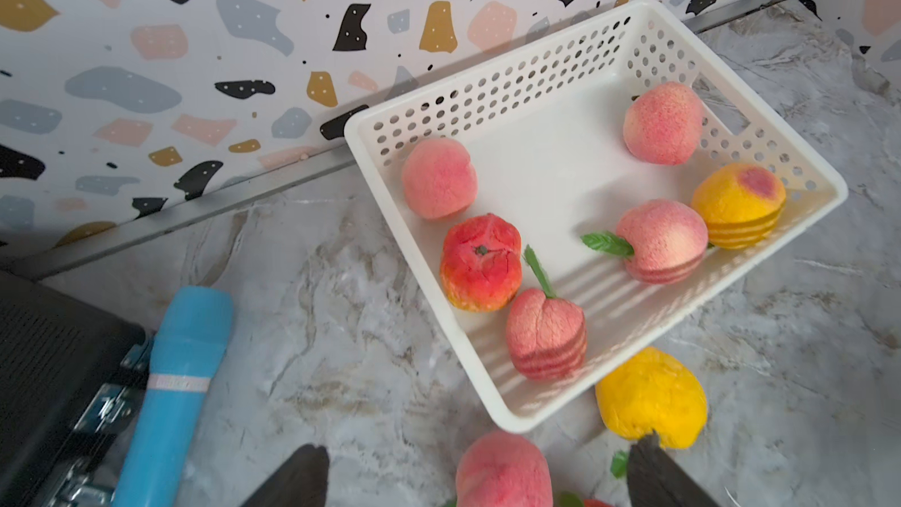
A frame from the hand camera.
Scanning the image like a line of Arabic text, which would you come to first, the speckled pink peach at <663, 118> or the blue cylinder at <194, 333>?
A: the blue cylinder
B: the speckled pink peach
B
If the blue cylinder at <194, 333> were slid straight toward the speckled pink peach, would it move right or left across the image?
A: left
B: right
B
